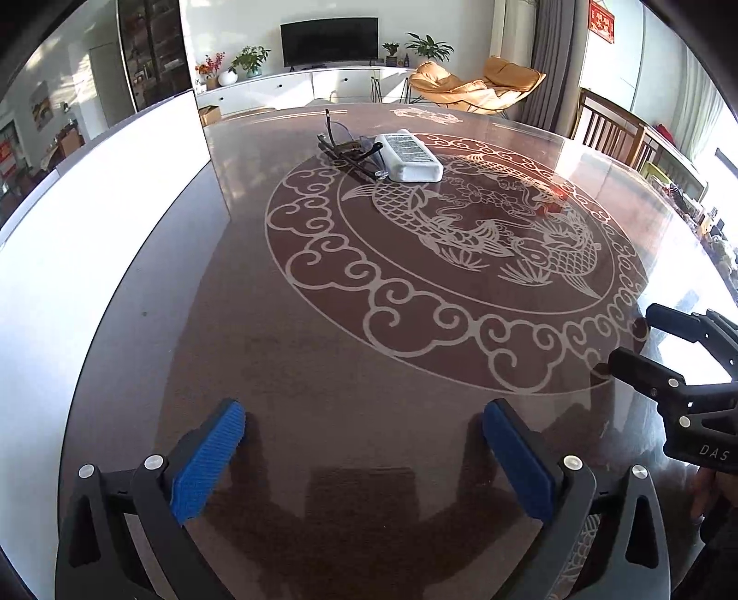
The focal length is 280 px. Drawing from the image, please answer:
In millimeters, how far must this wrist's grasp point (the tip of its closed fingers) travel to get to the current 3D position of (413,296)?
60

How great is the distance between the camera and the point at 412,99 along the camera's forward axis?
74.64 inches

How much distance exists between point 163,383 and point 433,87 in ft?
6.502

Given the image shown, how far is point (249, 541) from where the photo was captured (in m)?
0.084

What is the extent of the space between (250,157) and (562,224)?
33.6 centimetres

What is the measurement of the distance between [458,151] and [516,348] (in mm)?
256

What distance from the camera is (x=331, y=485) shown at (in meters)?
0.100

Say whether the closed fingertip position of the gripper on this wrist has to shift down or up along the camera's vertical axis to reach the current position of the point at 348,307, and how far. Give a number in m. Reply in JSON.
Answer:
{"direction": "up", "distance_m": 0.041}

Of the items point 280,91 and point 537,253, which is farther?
point 280,91

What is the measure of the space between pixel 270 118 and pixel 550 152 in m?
0.467

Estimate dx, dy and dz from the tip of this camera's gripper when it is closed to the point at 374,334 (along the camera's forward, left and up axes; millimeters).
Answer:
(9, -7, 27)

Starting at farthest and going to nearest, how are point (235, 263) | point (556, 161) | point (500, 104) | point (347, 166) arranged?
point (500, 104) > point (556, 161) > point (347, 166) > point (235, 263)

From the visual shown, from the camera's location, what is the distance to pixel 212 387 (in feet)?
0.403

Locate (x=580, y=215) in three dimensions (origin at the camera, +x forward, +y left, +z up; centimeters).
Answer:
(21.7, -22.9, 10.8)

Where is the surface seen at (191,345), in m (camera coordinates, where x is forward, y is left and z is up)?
(0.136, 0.094, -0.014)

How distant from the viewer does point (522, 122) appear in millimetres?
1881

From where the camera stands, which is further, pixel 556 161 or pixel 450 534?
pixel 556 161

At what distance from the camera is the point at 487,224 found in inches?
7.62

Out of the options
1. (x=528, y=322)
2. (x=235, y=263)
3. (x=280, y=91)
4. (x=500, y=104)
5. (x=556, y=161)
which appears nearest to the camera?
(x=528, y=322)

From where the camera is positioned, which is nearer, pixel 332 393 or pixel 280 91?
pixel 332 393

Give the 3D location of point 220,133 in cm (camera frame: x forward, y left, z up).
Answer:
(35.1, 23.3, 30.6)

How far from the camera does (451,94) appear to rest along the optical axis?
122.7cm

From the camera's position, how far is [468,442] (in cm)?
10.9

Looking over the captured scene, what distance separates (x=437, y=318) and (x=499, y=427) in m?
0.067

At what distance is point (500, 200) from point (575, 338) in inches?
5.60

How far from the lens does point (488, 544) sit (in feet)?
0.268

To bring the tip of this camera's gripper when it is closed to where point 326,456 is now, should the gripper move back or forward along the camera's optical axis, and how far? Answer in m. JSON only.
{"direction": "back", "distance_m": 0.024}
